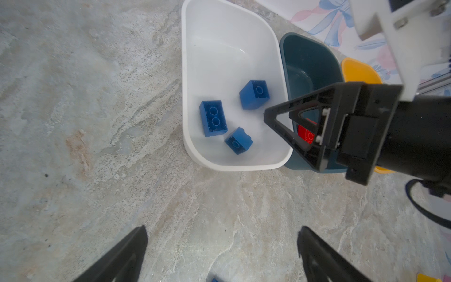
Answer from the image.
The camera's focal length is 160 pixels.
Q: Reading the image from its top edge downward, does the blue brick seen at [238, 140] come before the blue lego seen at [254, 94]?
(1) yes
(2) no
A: (2)
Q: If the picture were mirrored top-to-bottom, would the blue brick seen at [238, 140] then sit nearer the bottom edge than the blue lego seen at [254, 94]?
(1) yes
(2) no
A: (2)
